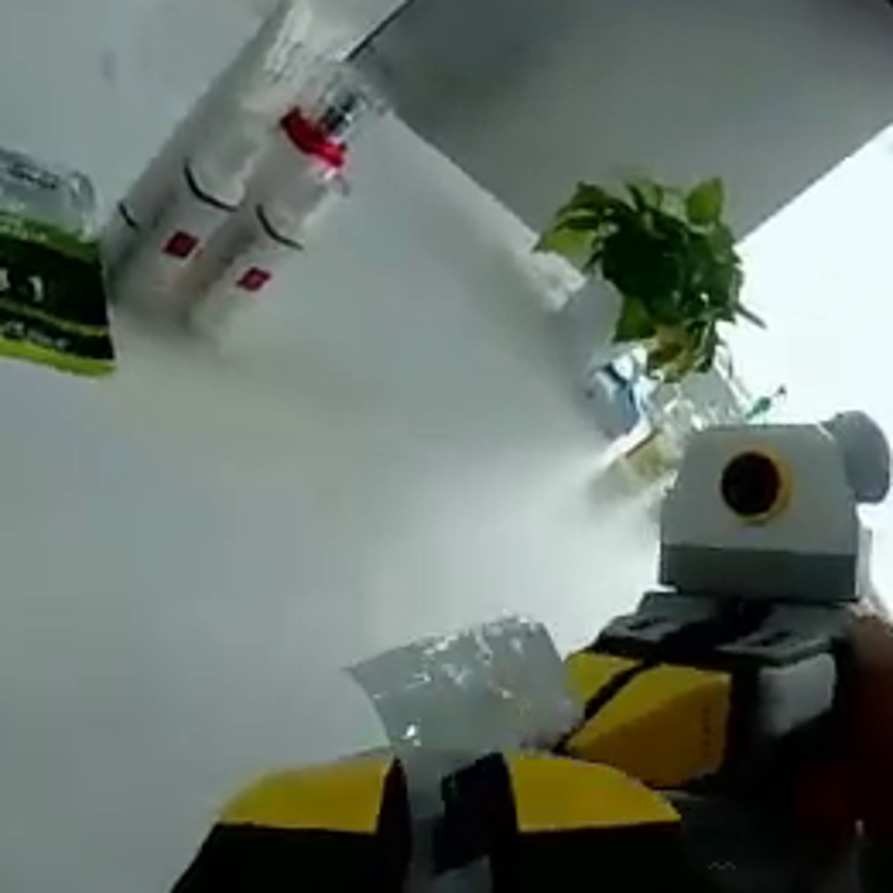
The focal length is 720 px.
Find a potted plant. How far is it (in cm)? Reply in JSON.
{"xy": [655, 241], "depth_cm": 110.0}
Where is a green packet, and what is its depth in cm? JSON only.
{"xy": [1, 265], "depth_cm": 29.6}
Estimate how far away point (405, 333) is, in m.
0.655
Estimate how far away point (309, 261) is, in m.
0.591
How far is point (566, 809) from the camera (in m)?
0.083
